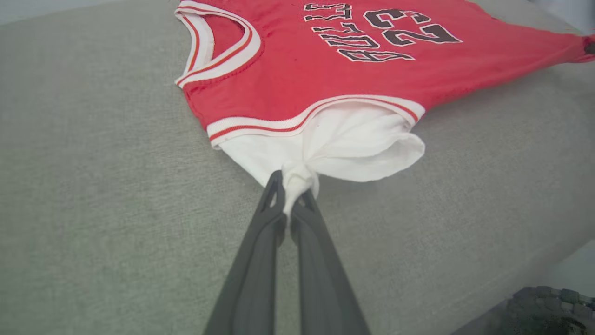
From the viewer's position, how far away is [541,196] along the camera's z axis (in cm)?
18.4

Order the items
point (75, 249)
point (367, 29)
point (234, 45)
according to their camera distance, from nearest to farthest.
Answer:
point (75, 249)
point (234, 45)
point (367, 29)

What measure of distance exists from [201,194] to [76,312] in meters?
0.096

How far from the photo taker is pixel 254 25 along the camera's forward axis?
25.9 cm

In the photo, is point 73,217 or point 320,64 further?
point 320,64

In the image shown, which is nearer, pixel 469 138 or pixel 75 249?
pixel 75 249

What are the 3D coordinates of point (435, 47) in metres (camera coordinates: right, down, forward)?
(0.152, -0.123, 0.247)

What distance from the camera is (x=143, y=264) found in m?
0.137

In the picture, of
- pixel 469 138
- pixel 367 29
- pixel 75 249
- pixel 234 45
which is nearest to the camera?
pixel 75 249

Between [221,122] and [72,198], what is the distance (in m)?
0.114

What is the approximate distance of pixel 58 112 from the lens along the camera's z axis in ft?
0.616

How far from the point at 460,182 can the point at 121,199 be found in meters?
0.254

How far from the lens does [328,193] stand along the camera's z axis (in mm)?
167

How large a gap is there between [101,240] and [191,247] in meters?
0.058

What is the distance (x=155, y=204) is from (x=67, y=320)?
79 millimetres

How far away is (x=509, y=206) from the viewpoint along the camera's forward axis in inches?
6.90

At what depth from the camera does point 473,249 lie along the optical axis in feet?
0.520

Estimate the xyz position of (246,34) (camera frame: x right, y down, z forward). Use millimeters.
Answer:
(-55, -134, 243)

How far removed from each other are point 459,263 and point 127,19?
43.5cm

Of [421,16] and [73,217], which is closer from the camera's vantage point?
[73,217]

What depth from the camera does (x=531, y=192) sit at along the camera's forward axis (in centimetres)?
18.4

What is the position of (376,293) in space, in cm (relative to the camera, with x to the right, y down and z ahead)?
(5.0, 8.5, 14.1)

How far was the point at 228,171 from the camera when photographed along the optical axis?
0.168 meters
